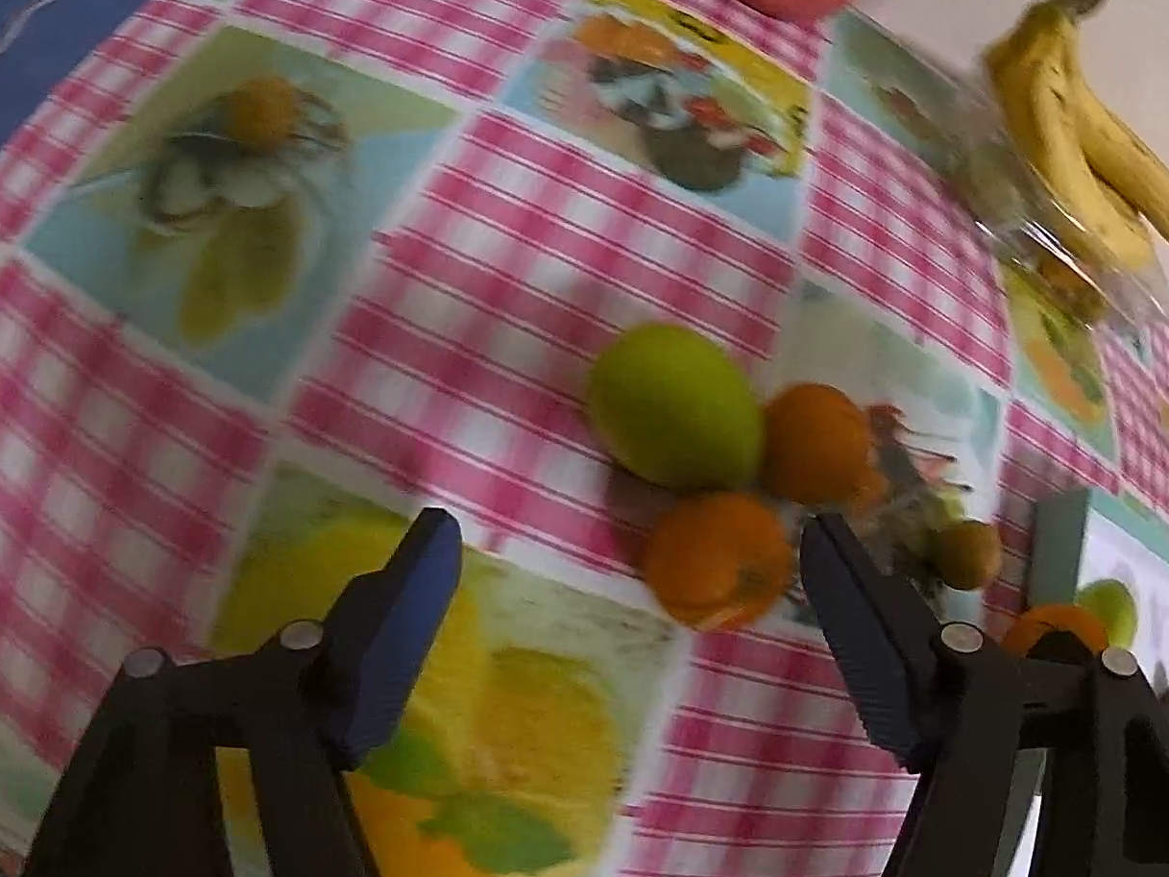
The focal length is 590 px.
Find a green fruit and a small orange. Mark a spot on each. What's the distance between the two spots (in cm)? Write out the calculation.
Green fruit: at (676, 413), depth ≈ 13.5 cm
Small orange: at (719, 556), depth ≈ 12.7 cm
Difference across the image ≈ 3.3 cm
Depth difference = 13.5 - 12.7 = 0.8 cm
Straight-line distance = √(difference across the image² + depth difference²) = √(3.3² + 0.8²) = 3.4 cm
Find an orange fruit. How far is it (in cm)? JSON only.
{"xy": [1056, 617], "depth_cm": 12.2}
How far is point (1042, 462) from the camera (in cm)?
22.2
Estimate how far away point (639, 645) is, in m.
0.14
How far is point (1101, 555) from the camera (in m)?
0.22
